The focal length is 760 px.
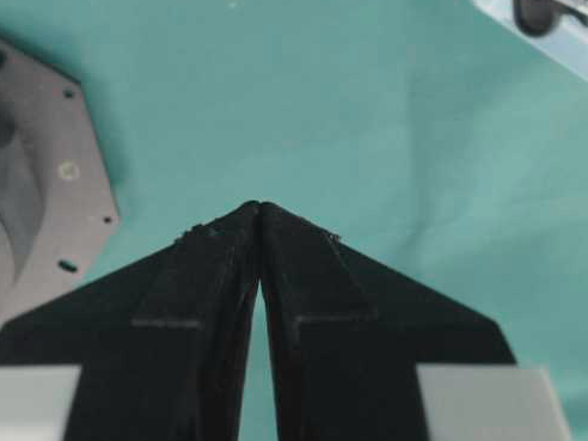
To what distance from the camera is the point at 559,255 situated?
1.741 feet

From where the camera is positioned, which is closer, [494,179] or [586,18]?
[586,18]

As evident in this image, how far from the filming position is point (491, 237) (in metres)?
0.514

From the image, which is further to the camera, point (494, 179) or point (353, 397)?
point (494, 179)

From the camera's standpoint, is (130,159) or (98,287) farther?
(130,159)

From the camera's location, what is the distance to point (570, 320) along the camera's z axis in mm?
559

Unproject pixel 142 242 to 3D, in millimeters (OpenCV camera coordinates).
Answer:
(-94, 13, 469)

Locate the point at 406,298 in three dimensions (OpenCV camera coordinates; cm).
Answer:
(1.5, 1.0, 10.4)

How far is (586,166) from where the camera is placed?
0.500 meters

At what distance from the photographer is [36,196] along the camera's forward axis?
0.436 m

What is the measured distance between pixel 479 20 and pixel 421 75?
0.045 meters

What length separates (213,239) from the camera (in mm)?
132

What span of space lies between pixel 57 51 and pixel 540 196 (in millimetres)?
315

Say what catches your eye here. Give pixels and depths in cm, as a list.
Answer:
- case (587, 18): 31.8 cm

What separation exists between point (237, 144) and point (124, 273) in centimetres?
34.1

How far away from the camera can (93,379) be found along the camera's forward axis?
84 mm

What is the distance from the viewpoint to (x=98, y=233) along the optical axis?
0.446 m

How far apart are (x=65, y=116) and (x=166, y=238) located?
4.02 inches
